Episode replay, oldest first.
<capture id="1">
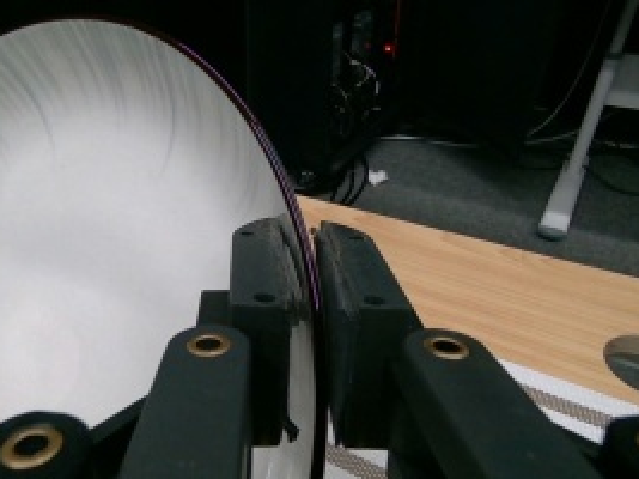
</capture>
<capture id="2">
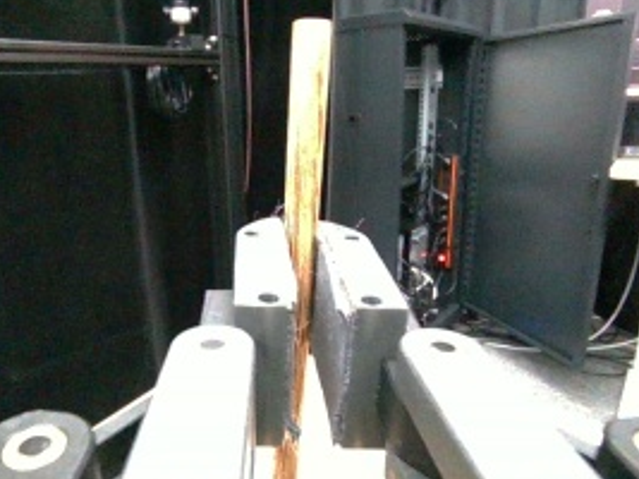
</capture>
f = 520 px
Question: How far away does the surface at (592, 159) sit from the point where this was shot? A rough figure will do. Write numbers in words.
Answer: one thousand four hundred ninety-nine millimetres

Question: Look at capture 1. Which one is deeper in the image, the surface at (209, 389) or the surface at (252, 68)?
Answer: the surface at (252, 68)

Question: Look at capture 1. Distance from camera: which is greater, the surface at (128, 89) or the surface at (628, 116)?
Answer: the surface at (628, 116)

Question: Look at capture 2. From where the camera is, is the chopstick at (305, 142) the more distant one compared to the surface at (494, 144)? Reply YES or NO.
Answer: NO

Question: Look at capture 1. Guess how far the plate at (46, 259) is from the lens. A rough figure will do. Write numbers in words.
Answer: one hundred fifty-seven millimetres

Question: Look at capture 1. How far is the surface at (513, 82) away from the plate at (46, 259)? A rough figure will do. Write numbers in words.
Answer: one thousand five hundred forty millimetres

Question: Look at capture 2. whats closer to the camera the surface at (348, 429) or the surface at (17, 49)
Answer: the surface at (348, 429)

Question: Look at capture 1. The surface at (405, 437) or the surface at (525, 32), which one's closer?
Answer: the surface at (405, 437)

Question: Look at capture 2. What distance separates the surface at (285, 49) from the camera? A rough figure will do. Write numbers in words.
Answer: one thousand three hundred seventy-four millimetres

